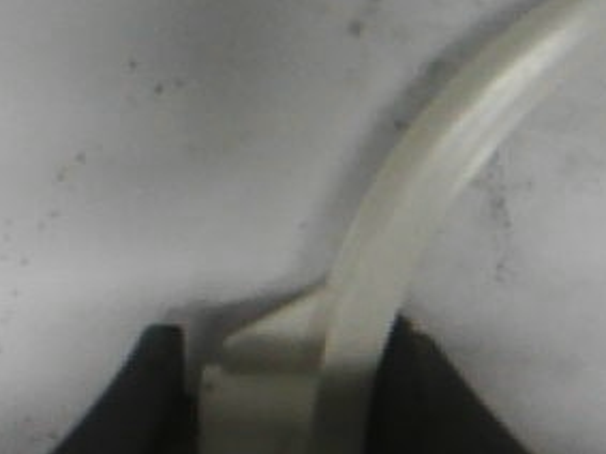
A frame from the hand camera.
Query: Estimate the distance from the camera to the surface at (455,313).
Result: Around 5.1 inches
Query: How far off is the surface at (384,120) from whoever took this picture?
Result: Around 5.0 inches
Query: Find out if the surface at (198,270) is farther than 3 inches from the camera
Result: Yes
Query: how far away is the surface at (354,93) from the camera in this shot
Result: Around 5.0 inches
